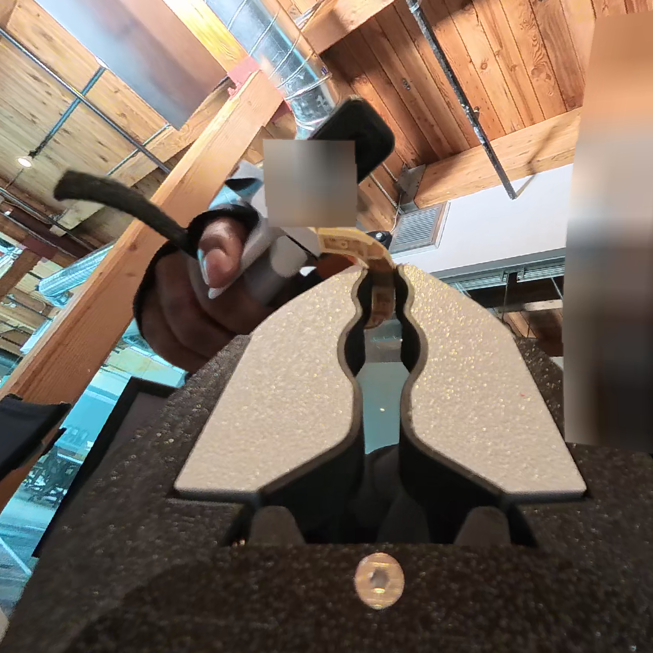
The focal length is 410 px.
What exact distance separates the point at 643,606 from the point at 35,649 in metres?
0.07

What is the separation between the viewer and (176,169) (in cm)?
194.2

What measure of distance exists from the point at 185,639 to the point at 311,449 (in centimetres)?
2.9

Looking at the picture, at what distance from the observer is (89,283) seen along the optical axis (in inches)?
64.23

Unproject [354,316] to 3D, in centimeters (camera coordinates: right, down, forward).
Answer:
(0.8, -0.3, 10.1)

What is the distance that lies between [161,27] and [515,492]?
261.4 centimetres

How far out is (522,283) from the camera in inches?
94.13

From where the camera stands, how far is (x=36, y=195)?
214.25 inches

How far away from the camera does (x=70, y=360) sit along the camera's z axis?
1531 millimetres

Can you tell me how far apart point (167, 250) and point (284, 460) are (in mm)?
208

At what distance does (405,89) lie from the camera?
98.58 inches

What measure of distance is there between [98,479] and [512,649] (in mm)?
63

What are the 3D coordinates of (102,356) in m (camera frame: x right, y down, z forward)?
(-0.769, 0.092, 1.597)

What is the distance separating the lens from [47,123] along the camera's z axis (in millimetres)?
4212

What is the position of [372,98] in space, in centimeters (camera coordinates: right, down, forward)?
(33.2, -155.1, 263.3)

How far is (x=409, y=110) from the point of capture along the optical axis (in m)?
2.62

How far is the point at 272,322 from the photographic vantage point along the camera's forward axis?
0.334ft
